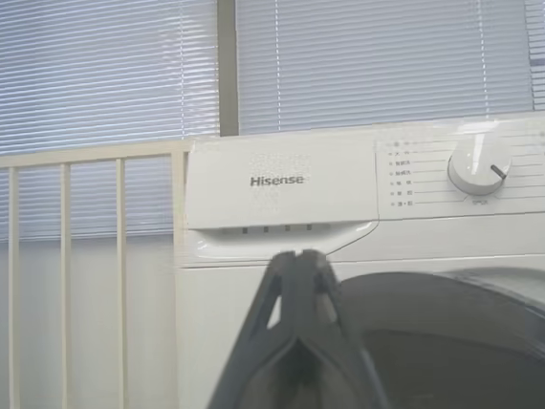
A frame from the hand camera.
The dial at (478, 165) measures 4.9 centimetres across.
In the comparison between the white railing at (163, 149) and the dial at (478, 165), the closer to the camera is the dial.
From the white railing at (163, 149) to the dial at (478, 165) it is 92.9 centimetres.
